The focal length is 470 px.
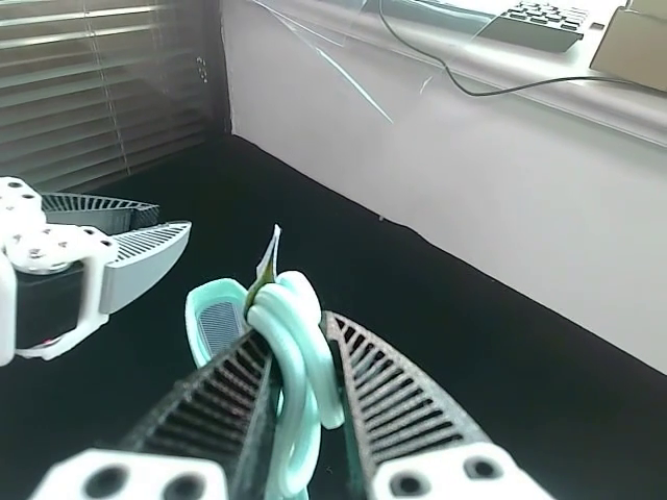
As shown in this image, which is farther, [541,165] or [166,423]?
[541,165]

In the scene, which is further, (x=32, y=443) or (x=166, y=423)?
(x=32, y=443)

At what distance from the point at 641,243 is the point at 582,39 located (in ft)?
0.70

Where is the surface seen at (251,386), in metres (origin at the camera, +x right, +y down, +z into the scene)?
(-0.017, 0.031, 0.101)

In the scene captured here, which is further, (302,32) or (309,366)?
(302,32)

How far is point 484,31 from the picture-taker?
0.47 m

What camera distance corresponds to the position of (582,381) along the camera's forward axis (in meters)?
0.51

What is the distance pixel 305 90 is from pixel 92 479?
0.61m

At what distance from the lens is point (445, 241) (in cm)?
62.0

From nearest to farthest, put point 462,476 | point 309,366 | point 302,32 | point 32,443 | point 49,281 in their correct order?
point 462,476 → point 309,366 → point 49,281 → point 32,443 → point 302,32

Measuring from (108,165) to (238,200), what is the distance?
193mm

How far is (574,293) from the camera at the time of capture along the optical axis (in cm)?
53.3

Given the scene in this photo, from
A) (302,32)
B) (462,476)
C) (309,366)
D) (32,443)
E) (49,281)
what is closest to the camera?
(462,476)

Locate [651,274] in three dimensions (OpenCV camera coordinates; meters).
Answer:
(0.317, 0.031, 0.468)

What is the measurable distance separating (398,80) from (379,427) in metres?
0.50

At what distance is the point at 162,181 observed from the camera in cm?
75.7

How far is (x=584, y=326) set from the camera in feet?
1.80

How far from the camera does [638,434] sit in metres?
0.46

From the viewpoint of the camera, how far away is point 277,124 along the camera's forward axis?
71.5cm

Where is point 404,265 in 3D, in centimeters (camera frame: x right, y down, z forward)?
(10.0, 3.0, 63.8)

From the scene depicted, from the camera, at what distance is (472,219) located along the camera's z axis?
56.9cm

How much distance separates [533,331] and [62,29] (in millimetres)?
666

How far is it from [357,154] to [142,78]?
1.059 ft
